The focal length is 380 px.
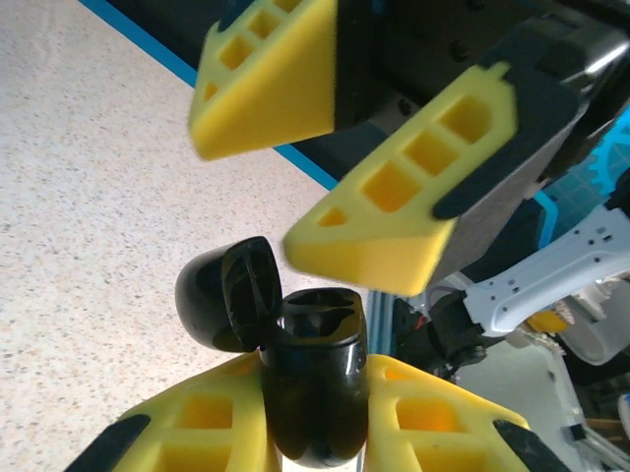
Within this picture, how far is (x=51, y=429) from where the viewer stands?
0.285 meters

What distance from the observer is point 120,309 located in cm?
36.5

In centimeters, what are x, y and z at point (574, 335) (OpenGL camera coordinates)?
(96.7, -37.5, -141.4)

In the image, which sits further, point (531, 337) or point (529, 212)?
point (531, 337)

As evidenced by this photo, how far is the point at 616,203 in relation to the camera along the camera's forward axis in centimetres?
36.9

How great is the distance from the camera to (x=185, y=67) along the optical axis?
0.681 meters

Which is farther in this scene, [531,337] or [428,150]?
[531,337]

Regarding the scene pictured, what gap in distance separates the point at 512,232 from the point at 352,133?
382 millimetres

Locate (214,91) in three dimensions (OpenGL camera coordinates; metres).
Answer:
(-0.030, 0.043, -0.116)

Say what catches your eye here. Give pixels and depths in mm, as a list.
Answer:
- black case (315, 339): 66 mm

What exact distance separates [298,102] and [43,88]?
473 millimetres

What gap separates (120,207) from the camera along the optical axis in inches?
16.90

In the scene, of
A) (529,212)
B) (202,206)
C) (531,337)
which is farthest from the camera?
(531,337)

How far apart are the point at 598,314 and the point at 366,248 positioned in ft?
4.976

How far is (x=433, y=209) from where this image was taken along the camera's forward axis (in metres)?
0.079

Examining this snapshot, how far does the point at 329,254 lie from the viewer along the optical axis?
0.088 meters

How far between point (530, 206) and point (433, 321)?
14.89 inches

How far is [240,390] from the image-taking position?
0.069 meters
